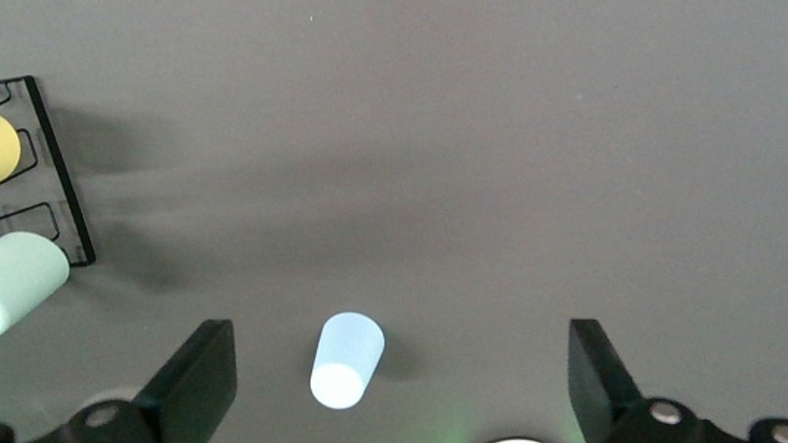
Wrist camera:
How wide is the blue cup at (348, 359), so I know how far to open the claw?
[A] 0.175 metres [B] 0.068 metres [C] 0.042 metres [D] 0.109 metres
[B] 0.068 metres
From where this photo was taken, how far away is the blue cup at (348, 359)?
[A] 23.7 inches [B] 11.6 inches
[A] 23.7 inches
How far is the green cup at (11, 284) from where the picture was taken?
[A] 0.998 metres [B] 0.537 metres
[B] 0.537 metres
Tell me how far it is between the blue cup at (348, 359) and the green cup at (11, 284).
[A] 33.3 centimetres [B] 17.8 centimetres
[A] 33.3 centimetres
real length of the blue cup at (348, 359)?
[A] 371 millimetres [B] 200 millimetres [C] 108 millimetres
[C] 108 millimetres
